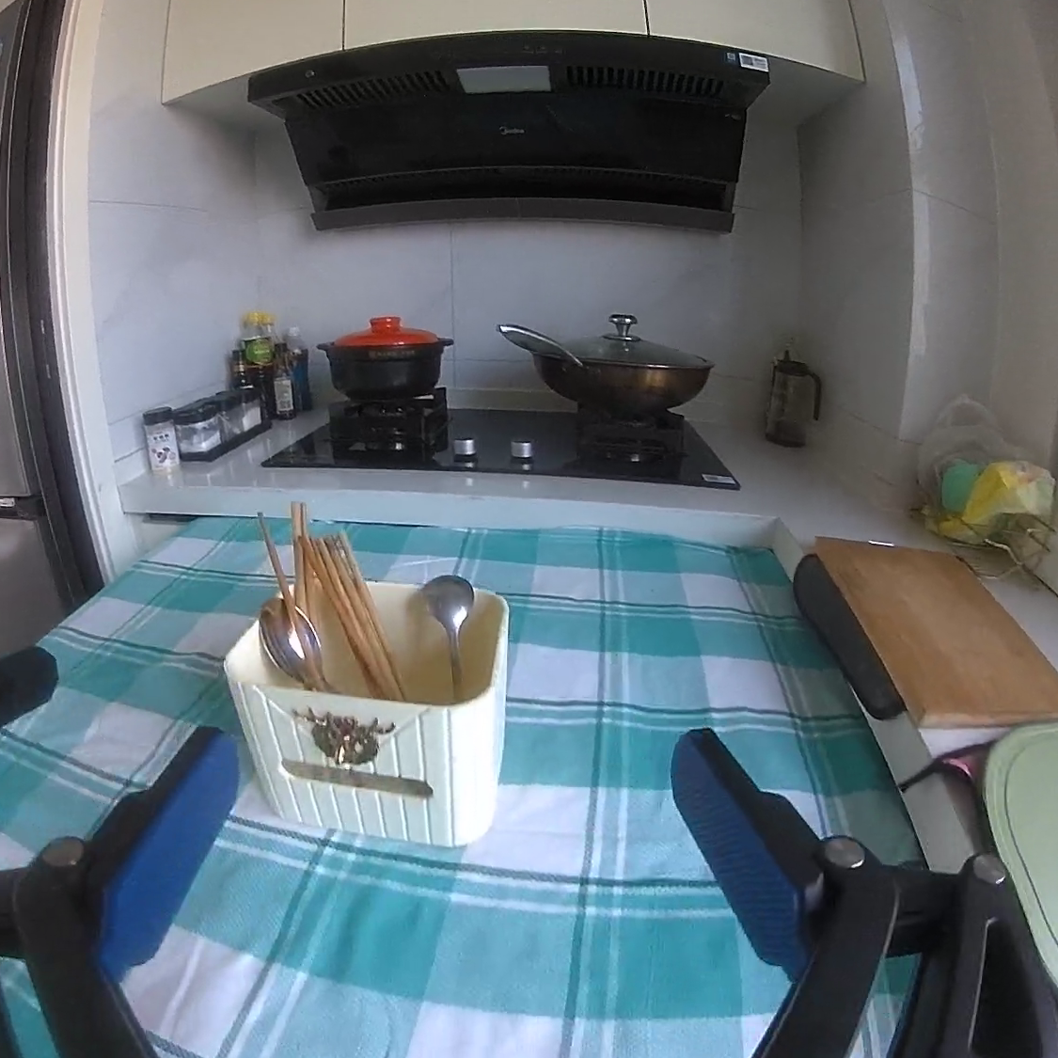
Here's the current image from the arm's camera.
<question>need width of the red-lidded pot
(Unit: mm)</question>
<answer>202</answer>
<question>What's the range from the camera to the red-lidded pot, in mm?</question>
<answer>939</answer>
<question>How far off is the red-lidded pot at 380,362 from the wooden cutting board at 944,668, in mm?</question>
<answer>906</answer>
